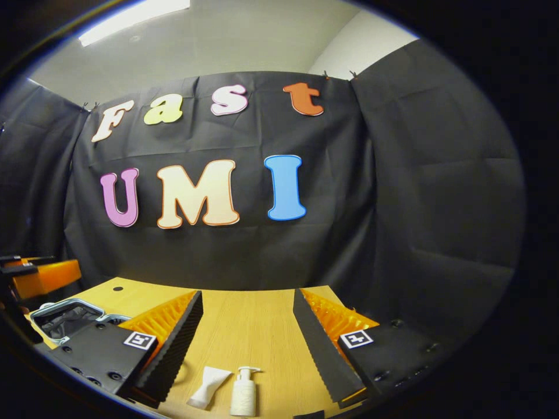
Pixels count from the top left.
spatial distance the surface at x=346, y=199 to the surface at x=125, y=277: 1.246 m
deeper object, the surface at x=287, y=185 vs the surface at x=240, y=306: The surface at x=287, y=185
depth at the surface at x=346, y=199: 0.848 m
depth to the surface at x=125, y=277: 0.681 m
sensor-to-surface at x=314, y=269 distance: 0.847 m
